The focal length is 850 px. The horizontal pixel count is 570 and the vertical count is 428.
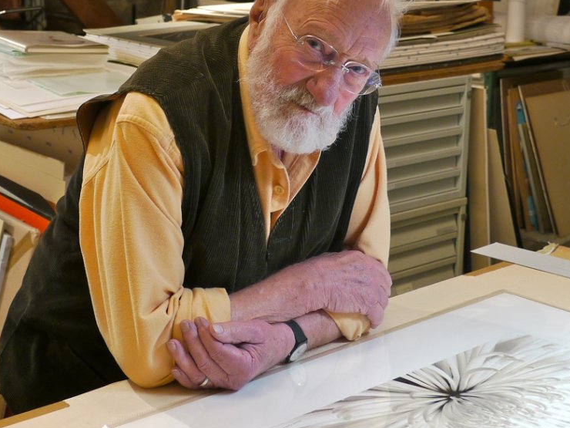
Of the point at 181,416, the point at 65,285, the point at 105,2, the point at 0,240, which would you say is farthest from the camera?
the point at 105,2

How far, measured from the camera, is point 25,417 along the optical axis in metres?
1.21

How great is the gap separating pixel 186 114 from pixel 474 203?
1948mm

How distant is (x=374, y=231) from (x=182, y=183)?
0.48 metres

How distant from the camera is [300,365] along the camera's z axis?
1.42 m

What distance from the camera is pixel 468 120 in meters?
2.95

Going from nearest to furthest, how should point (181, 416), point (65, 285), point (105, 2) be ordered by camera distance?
point (181, 416)
point (65, 285)
point (105, 2)

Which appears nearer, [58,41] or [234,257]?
[234,257]

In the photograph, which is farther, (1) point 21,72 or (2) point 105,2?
(2) point 105,2

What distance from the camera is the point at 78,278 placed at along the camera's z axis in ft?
4.90

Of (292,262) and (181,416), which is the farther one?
(292,262)

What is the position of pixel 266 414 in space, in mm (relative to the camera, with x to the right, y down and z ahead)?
(-26, 292, 1246)

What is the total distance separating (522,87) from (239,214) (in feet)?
10.7

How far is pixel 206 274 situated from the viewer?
4.60 feet

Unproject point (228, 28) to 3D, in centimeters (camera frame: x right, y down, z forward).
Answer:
(-10, -33, 149)

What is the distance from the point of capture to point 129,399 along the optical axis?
50.9 inches

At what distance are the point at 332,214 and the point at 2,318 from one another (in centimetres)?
116

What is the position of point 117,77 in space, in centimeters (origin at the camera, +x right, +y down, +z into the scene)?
(-48, -39, 243)

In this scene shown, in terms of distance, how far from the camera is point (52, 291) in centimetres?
151

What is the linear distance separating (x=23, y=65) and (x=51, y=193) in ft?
1.18

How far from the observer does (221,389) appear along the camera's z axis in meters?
1.33

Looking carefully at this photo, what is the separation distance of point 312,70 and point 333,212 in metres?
0.32

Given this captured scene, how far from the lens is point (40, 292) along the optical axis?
153cm
